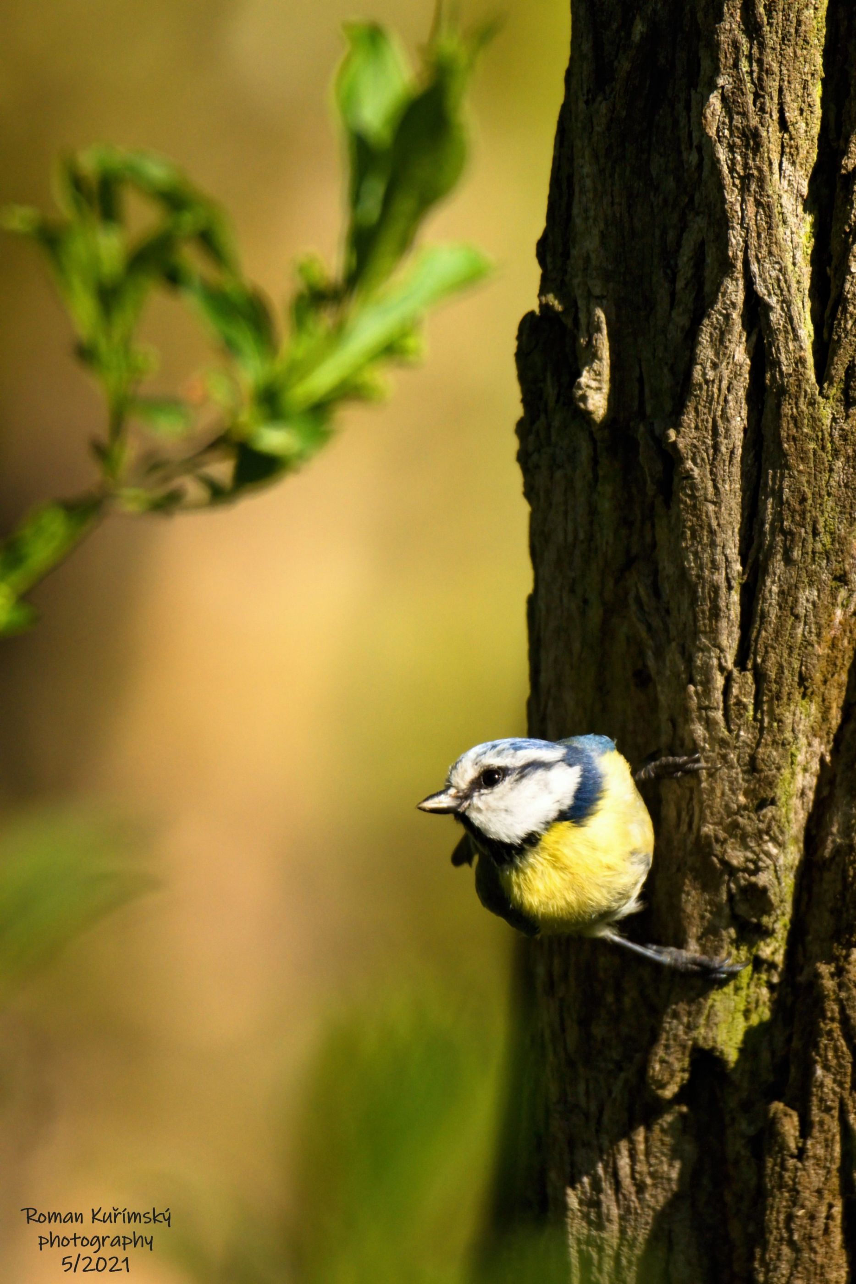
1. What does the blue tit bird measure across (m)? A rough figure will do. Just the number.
0.04
